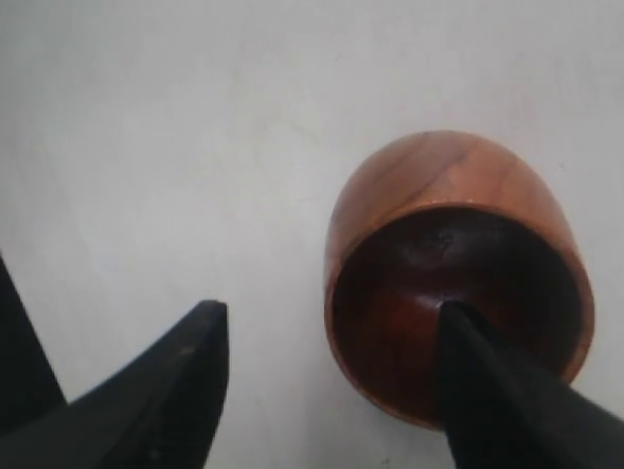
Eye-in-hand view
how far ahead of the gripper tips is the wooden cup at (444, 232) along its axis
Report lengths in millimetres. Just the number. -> 53
